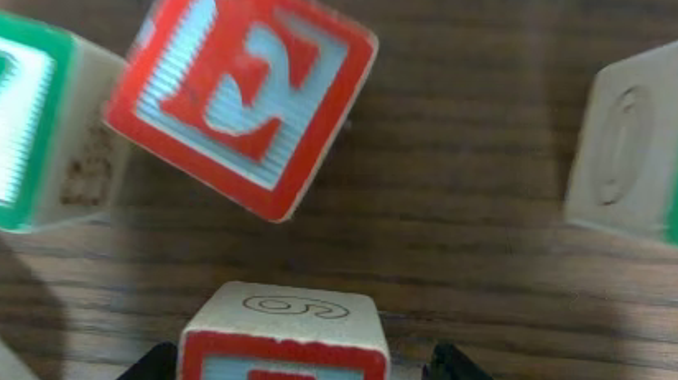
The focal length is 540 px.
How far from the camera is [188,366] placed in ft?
0.240

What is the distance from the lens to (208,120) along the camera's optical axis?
7.2cm

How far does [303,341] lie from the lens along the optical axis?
0.074 metres

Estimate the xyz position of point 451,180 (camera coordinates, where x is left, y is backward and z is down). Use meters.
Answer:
(-0.021, -0.104, -0.002)

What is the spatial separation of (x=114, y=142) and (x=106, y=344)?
4.2 centimetres

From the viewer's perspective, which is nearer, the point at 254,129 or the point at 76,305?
the point at 254,129

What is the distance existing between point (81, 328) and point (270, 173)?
2.40 inches

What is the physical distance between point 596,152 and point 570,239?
18 millimetres

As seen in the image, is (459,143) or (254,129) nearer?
(254,129)

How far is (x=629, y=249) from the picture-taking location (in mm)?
105

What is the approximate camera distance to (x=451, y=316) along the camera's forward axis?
0.345 ft

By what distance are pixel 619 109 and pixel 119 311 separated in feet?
0.325

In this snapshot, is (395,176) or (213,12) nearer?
(213,12)

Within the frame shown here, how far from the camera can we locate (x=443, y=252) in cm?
10.5

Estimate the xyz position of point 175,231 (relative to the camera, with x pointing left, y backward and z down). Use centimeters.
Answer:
(3.2, -10.3, 0.8)

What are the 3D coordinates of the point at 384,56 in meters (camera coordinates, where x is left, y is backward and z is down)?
(-0.008, -0.103, -0.025)

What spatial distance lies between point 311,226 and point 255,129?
0.117 feet

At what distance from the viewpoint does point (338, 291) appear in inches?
4.12

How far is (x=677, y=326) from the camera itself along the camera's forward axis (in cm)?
10.6

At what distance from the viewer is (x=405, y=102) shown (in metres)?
0.103
